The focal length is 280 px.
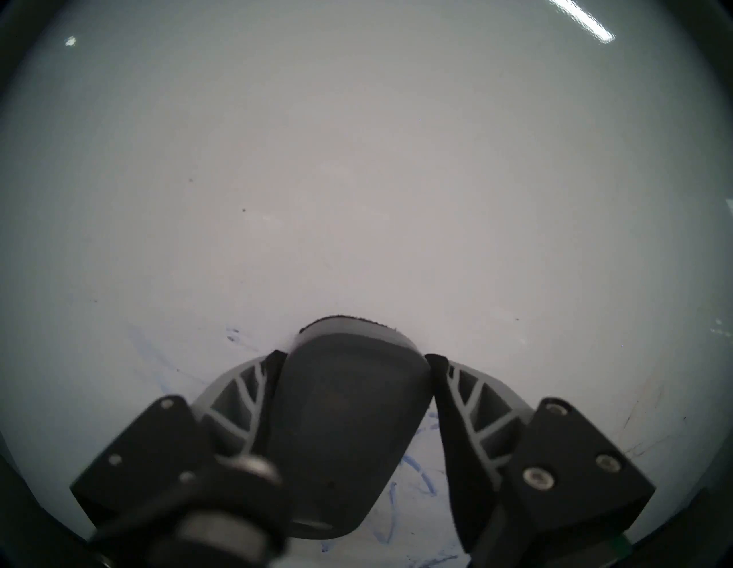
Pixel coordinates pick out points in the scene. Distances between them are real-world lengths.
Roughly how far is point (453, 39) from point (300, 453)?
6.54 inches

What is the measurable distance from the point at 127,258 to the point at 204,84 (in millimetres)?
65

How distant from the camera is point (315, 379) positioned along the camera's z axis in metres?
0.101

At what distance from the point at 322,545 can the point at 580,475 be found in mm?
181

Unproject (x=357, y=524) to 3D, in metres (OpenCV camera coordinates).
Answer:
(-0.003, 0.126, 0.128)

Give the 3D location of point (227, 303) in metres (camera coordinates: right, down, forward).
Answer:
(-0.050, 0.008, 0.099)

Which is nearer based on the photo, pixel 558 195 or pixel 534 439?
pixel 534 439

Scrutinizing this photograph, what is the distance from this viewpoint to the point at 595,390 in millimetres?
135

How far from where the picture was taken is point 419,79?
0.276 ft

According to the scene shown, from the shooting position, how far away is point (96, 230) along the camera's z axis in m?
0.085

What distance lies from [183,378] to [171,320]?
2.7 cm

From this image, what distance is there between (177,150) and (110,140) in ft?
0.089

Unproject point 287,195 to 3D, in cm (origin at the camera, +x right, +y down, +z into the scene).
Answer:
(-2.5, -2.9, 9.1)

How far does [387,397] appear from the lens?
0.342 ft

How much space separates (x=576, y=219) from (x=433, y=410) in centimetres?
10.3

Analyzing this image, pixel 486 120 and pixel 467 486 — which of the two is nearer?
pixel 467 486

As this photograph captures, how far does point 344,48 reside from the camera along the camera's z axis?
0.079 meters

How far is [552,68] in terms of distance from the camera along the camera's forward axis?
0.281 feet

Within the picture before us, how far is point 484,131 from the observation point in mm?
91

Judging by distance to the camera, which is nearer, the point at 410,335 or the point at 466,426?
the point at 466,426

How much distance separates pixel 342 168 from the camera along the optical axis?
90 mm
